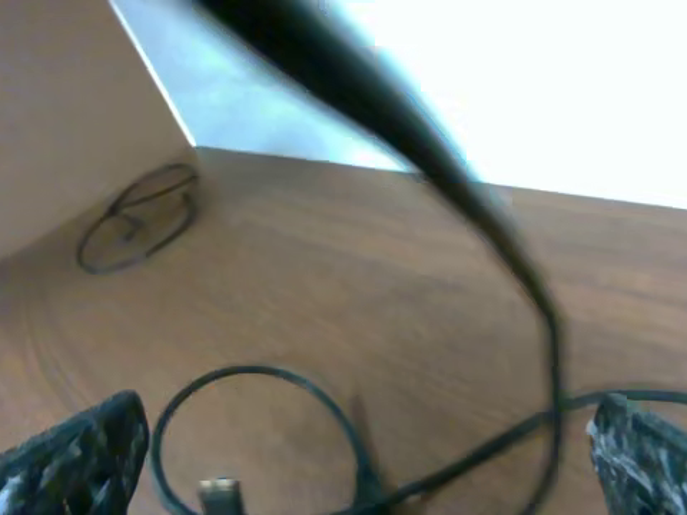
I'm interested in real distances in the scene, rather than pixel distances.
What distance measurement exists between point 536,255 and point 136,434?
0.347 metres

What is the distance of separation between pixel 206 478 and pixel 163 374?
0.129 m

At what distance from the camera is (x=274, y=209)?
1.968ft

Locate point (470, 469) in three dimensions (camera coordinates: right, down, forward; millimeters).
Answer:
(72, 120, 257)

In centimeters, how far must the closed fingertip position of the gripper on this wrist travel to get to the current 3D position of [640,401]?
23.2

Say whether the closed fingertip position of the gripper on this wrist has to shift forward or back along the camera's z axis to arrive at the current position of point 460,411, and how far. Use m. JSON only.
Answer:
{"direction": "forward", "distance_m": 0.193}

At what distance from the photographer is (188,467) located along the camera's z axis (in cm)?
32.5

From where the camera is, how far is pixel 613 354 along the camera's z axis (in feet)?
0.924

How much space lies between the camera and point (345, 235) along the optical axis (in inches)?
19.56

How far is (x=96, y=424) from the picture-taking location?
82mm

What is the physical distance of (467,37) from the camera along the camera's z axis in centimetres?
40.6

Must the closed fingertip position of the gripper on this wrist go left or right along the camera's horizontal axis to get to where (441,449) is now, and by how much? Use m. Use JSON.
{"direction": "right", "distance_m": 0.053}

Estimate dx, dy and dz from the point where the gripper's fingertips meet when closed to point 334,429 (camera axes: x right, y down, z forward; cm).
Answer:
(-1.1, 8.0, 21.4)

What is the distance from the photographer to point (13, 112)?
74.7 cm

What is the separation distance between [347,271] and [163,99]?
64.1 centimetres

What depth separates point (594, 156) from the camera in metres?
0.389

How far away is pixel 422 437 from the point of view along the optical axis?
0.283 meters

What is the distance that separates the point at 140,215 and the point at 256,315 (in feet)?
1.304

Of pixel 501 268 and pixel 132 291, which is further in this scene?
pixel 132 291

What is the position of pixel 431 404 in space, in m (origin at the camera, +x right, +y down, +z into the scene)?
(0.058, 0.095, 0.299)

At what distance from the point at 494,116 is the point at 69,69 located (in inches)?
27.91

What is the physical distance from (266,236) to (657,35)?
412mm

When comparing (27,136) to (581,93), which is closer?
(581,93)

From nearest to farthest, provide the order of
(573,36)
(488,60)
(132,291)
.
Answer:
(573,36) → (488,60) → (132,291)

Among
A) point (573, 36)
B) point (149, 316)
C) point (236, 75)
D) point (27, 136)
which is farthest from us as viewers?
point (27, 136)

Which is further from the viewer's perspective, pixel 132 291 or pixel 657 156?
pixel 132 291

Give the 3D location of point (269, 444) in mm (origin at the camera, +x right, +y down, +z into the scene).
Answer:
(-49, 127, 318)
